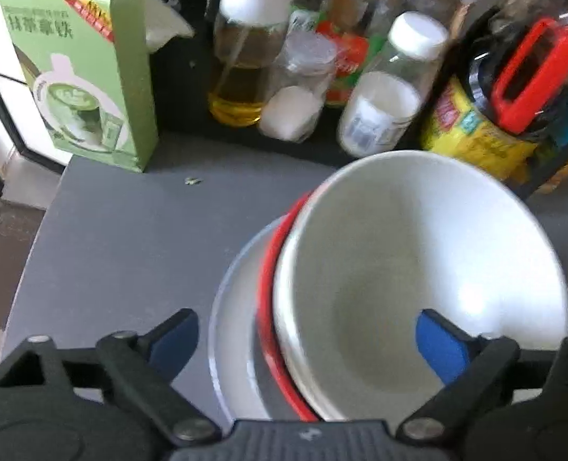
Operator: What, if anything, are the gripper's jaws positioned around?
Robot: The jaws are open on either side of the near wall of a large white bowl, with no clear sign of a firm grip.
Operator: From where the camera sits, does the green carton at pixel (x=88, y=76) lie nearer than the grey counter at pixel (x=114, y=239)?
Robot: Yes
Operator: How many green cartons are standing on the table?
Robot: There is one green carton.
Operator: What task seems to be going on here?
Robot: Handling or stacking dishes
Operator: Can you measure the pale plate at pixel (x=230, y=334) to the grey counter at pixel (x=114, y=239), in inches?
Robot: 5.0 in
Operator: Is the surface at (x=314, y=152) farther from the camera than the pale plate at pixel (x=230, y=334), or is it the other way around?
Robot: The surface at (x=314, y=152)
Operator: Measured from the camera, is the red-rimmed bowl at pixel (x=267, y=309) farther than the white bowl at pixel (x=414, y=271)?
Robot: No
